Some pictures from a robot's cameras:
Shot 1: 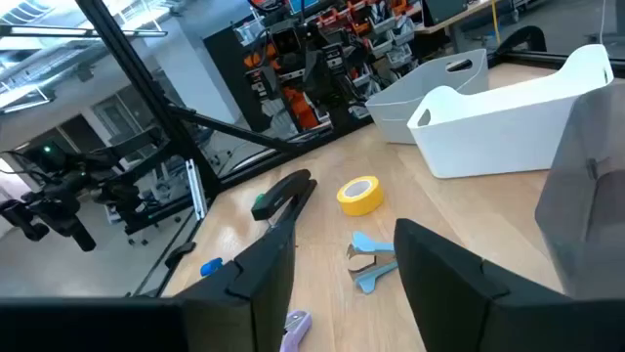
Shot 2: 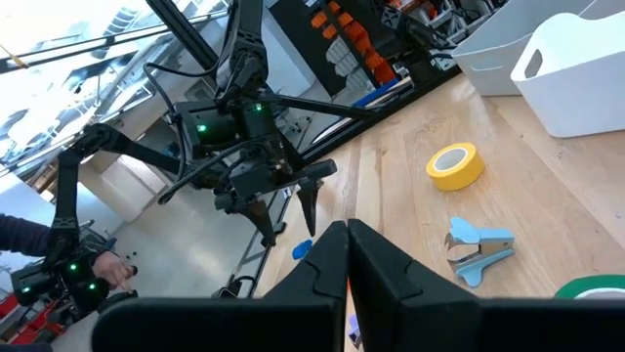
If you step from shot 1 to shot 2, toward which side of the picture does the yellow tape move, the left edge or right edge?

Right edge.

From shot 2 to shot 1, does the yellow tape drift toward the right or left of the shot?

Left.

